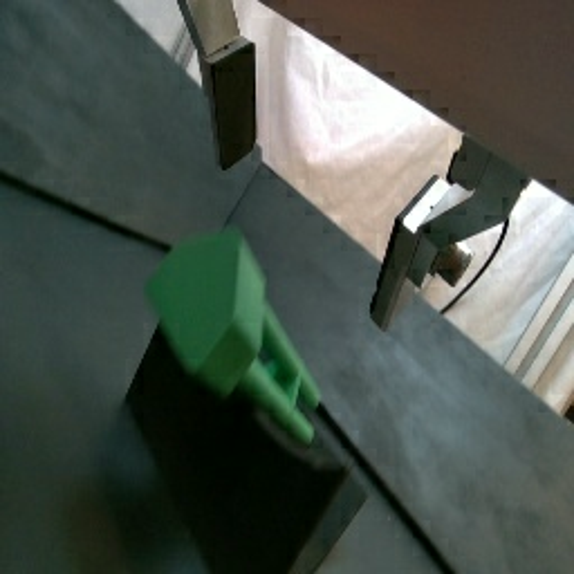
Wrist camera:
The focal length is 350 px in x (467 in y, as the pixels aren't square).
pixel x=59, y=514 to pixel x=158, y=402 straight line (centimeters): 6.5
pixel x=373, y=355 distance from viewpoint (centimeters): 42.1
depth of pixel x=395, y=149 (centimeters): 60.7
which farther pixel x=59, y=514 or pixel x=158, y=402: pixel x=158, y=402
